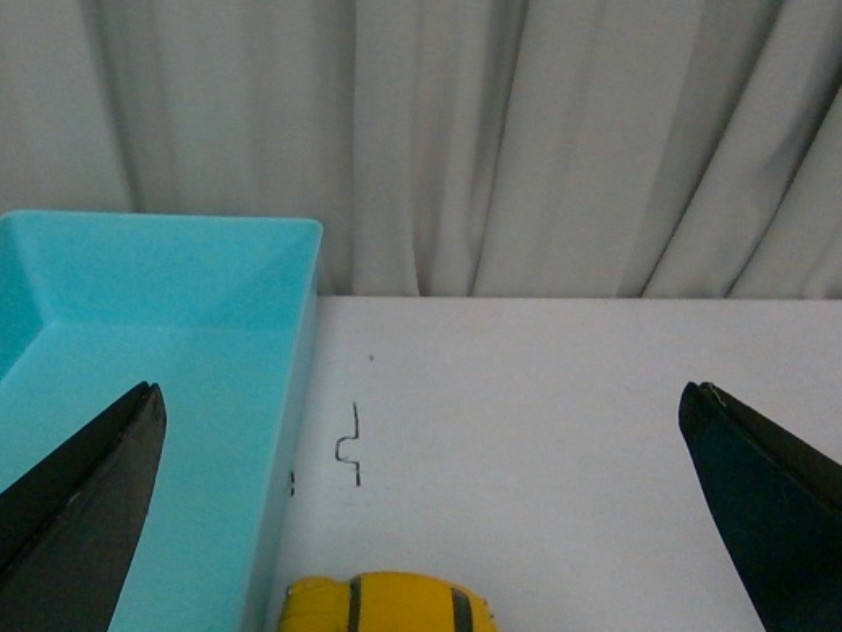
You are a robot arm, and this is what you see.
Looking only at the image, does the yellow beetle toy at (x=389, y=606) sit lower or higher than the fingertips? lower
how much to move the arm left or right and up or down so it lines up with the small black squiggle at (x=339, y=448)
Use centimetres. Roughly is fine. left by 2 cm / down by 26 cm
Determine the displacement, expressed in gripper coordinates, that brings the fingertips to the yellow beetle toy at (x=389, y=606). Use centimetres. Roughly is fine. right by 1 cm / down by 23 cm / forward by 10 cm
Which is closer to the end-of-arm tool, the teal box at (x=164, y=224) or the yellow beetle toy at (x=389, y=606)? the yellow beetle toy
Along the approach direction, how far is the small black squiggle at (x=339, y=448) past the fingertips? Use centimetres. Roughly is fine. about 23 cm
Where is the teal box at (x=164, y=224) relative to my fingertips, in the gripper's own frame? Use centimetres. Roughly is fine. left by 15 cm / down by 15 cm / forward by 35 cm
